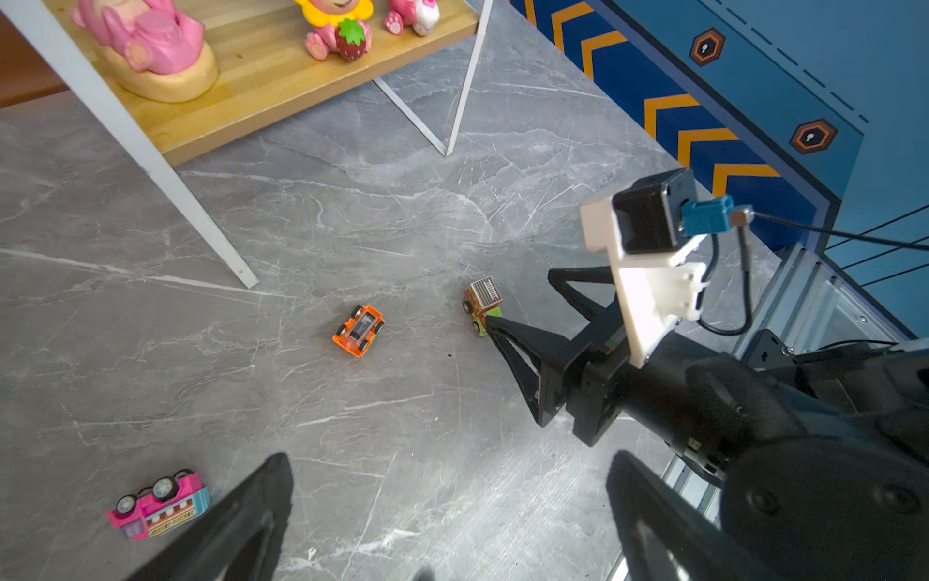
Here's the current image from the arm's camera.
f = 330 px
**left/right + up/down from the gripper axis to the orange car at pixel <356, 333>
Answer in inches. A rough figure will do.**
Move 3 inches to the left and 3 inches down.

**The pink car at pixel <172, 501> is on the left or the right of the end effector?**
It's left for the pink car at pixel <172, 501>.

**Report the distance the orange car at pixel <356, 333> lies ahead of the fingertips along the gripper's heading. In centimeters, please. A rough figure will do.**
About 19 centimeters along the axis.

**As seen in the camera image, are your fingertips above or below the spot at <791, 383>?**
In the camera image, the fingertips are below the spot at <791, 383>.

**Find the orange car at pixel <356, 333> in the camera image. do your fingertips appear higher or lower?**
In the camera image, the fingertips appear lower than the orange car at pixel <356, 333>.

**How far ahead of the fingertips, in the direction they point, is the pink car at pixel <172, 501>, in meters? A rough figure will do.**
0.08 meters or so.

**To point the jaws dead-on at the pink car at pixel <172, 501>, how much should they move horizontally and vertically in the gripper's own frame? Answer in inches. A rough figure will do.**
The in-plane displacement from the gripper axis to the pink car at pixel <172, 501> amounts to 8 inches to the left and 6 inches down.

